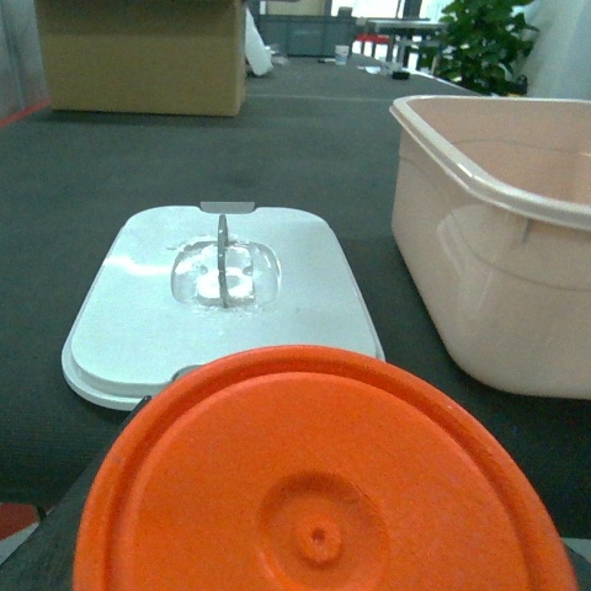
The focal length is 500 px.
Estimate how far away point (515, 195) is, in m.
0.247
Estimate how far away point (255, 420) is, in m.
0.072
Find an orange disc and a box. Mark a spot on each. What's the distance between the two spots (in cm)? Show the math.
Orange disc: at (292, 468), depth ≈ 7.2 cm
Box: at (500, 214), depth ≈ 26.5 cm
Offset across the image ≈ 15.6 cm
Depth offset = 26.5 - 7.2 = 19.3 cm
Total distance = sqrt(offset across the image^2 + depth offset^2) = sqrt(15.6^2 + 19.3^2) = 24.8 cm
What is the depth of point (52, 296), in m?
0.459
